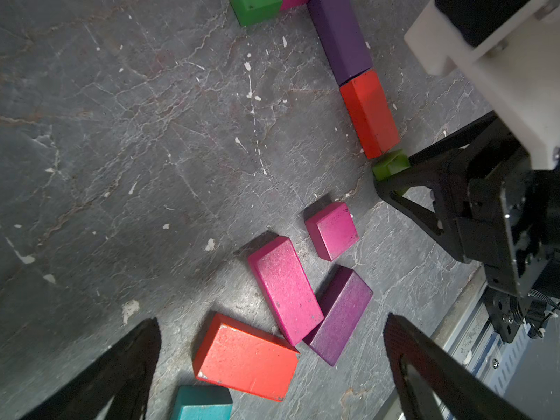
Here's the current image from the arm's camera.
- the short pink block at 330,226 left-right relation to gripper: Right.
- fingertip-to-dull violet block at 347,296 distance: 3.8 inches.
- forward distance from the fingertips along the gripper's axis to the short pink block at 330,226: 3.1 inches.
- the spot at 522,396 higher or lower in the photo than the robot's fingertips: Lower.
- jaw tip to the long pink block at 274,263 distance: 2.2 inches.
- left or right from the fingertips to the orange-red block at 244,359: Left.
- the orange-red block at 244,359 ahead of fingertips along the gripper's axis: 0.9 inches.
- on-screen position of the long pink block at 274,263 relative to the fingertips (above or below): Above.
